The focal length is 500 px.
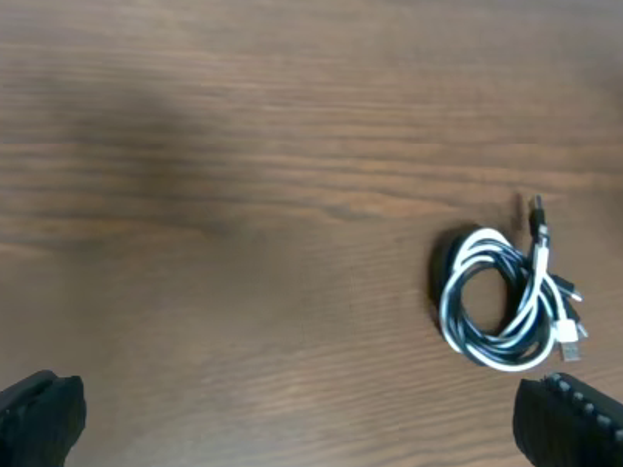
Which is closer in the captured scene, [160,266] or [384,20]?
[160,266]

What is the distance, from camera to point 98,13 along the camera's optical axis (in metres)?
0.330

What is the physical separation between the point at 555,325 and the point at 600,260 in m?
0.095

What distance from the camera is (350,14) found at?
39.8 cm

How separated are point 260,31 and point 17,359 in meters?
0.265

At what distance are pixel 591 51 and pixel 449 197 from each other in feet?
0.812

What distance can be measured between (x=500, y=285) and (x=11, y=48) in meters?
0.356

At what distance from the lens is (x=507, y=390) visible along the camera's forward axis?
328mm

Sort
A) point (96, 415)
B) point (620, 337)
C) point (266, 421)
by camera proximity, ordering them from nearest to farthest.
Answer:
1. point (96, 415)
2. point (266, 421)
3. point (620, 337)

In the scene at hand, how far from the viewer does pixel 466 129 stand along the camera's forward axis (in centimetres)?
39.4

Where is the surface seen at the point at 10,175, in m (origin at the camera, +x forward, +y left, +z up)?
(0.278, 0.170, 0.033)

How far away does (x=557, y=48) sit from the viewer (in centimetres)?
46.3

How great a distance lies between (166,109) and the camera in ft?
1.054

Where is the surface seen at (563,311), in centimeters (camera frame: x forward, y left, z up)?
(33.5, -16.7, -5.2)

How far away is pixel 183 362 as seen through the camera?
10.80 inches

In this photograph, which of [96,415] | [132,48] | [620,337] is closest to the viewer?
[96,415]

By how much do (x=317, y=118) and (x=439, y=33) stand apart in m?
0.152

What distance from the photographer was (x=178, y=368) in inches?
10.73

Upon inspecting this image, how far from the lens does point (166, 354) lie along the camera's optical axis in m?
0.273

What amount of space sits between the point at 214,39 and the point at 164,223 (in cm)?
14.3

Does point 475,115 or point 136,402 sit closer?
point 136,402

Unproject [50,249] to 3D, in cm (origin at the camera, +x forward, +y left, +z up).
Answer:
(27.2, 14.4, -0.9)
